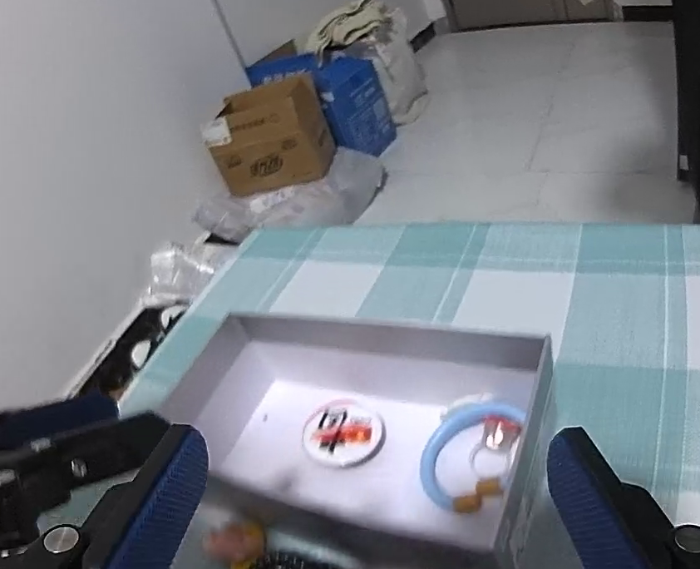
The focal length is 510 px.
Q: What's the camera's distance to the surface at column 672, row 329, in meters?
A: 0.246m.
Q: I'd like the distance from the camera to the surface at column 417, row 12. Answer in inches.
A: 88.3in.
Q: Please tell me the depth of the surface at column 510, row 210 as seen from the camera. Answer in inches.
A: 43.0in.
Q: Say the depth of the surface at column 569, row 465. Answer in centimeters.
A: 9.3cm.
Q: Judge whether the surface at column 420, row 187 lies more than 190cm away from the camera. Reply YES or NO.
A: NO.
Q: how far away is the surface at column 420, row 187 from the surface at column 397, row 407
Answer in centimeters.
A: 107.0cm.
